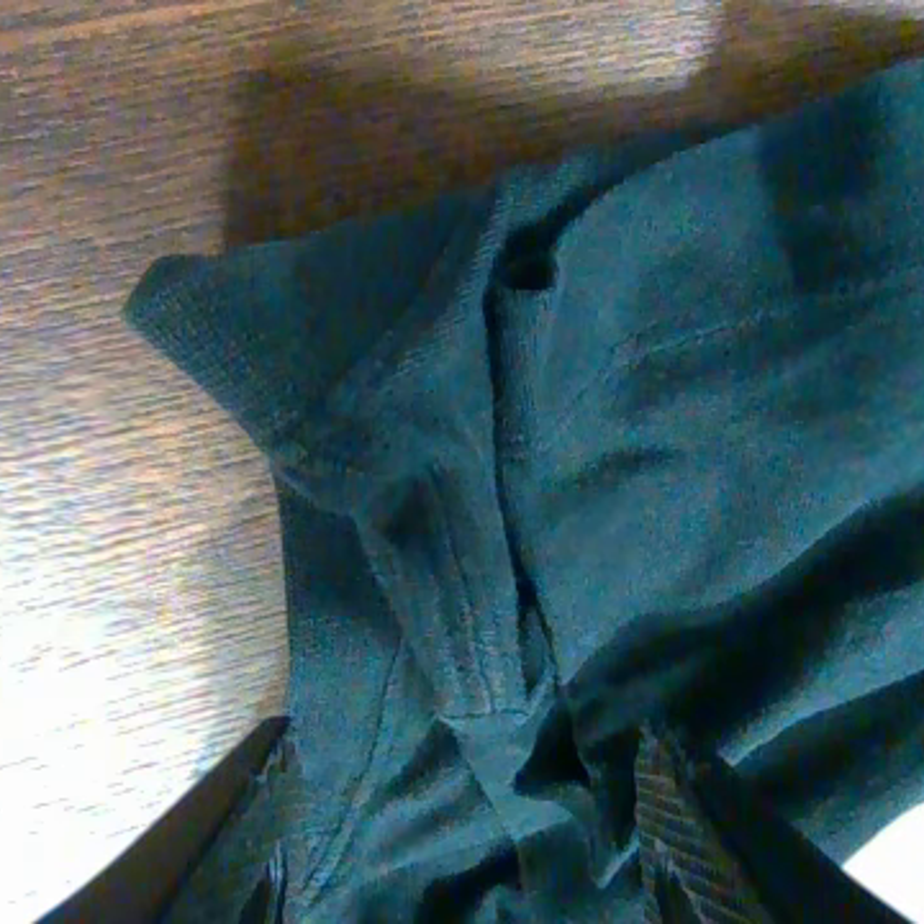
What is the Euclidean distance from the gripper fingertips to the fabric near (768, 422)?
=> About 7.9 cm from the fabric near (768, 422).
